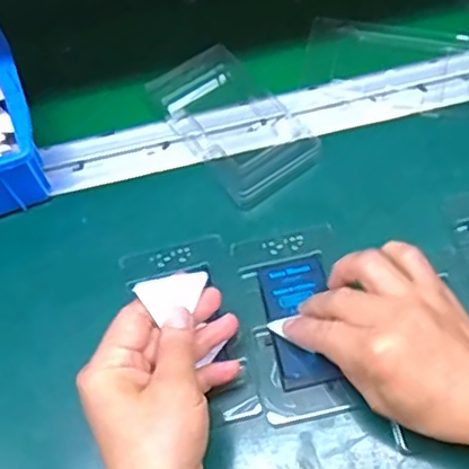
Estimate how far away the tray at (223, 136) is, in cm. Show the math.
Edge pixels: (183, 62), (286, 185)
True size ≈ 12.0 cm
Size in the image = √((286 - 183)² + (185 - 62)²) = 160 px
Focal length ≈ 680 px
Depth = focal length × true size / size in the image = 680 × 12.0 / 160 = 51.0 cm
